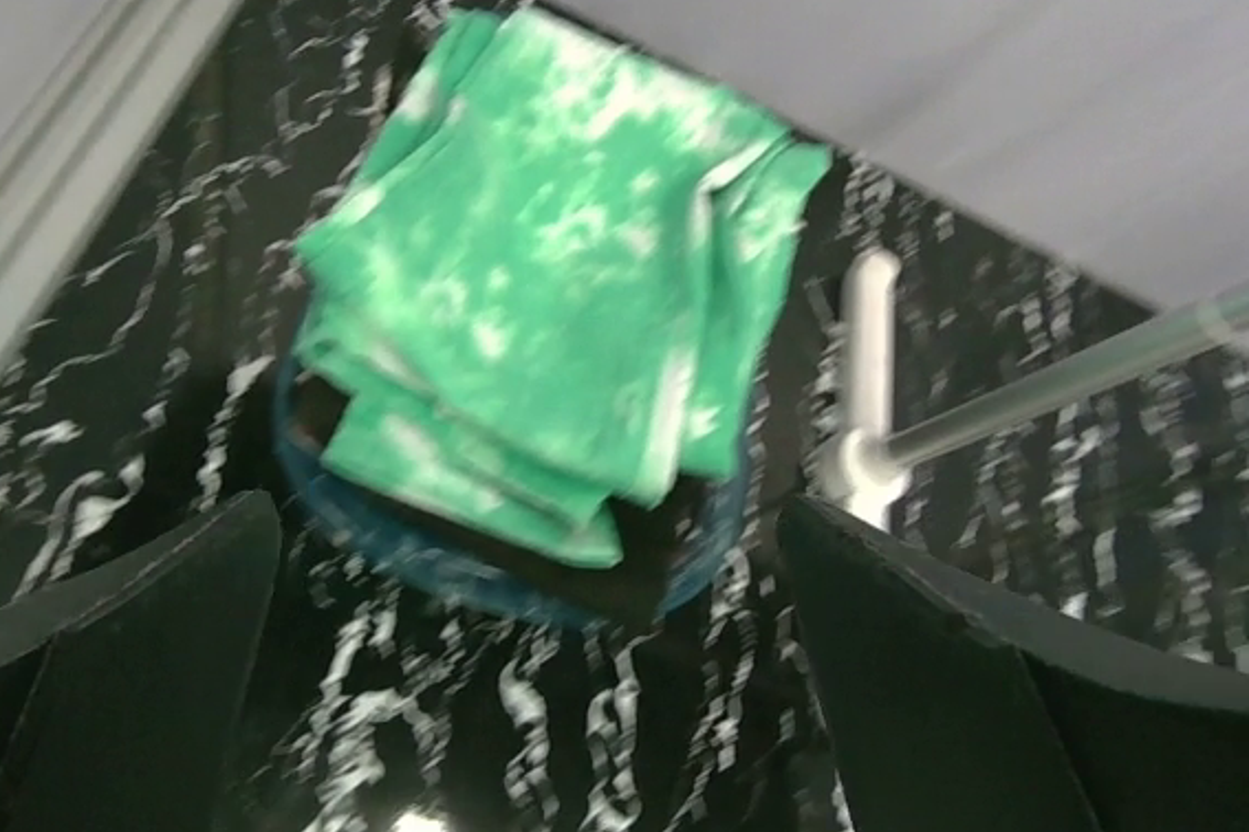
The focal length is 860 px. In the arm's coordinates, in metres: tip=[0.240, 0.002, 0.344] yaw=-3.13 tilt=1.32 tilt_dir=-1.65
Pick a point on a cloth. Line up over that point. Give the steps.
Cloth: pixel (551, 258)
Where the gripper would land: (308, 696)
Offset right in the picture: about 0.083 m
Offset up in the picture: about 0.211 m
Picture right, in the arm's axes = (cos(yaw), sin(yaw)) = (cos(-3.13), sin(-3.13)) = (-1.000, -0.012)
Picture up, in the arm's axes = (-sin(yaw), cos(yaw)) = (0.012, -1.000)
Move = offset right * picture right + offset up * picture up = 0.083 * (-1.000, -0.012) + 0.211 * (0.012, -1.000) = (-0.080, -0.212) m
Goal = tip + move = (0.240, 0.002) + (-0.080, -0.212) = (0.160, -0.210) m
Distance to move = sqrt((-0.080)^2 + (-0.212)^2) = 0.227 m
Lined up before the move (within 0.02 m)? 0.227 >= 0.02, so no
